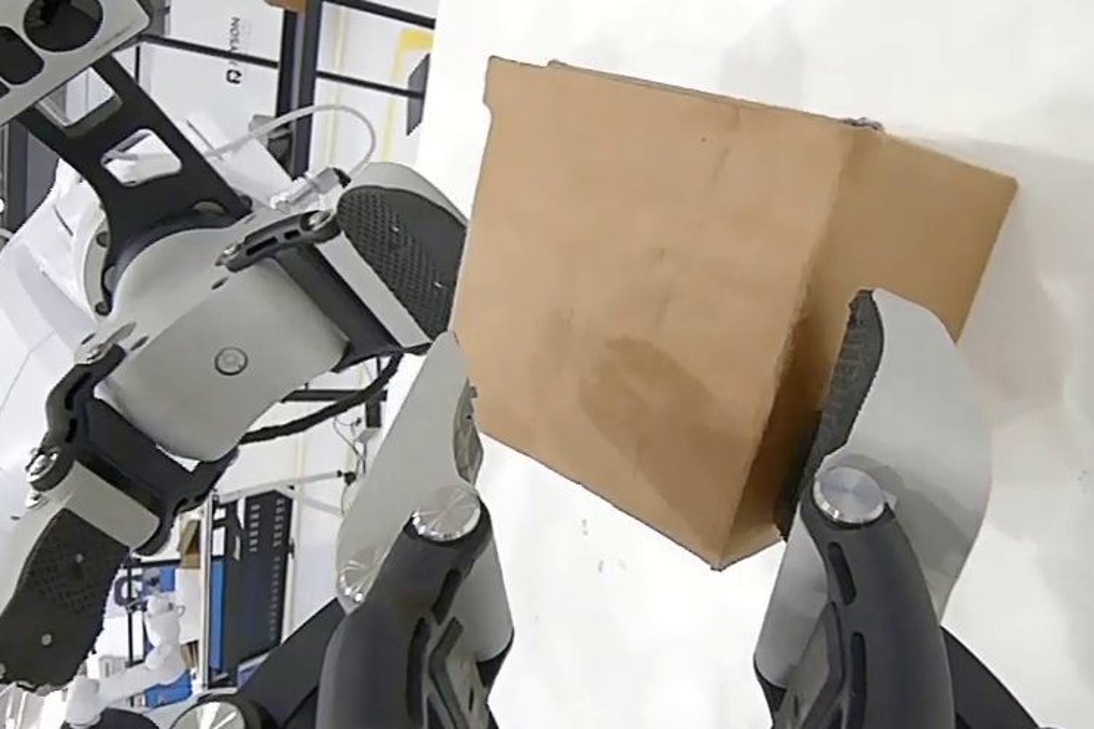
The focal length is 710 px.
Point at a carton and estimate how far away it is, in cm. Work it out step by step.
Location: (648, 286)
Edges: (667, 537), (757, 104)
Apparent size = sqrt((757 - 667)^2 + (537 - 104)^2) = 442 px
True size ≈ 8.0 cm
Distance from the camera = focal length * true size / apparent size = 710 * 8.0 / 442 = 12.9 cm
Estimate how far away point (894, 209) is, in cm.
11.7
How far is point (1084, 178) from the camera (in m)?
0.147
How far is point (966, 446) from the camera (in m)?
0.087
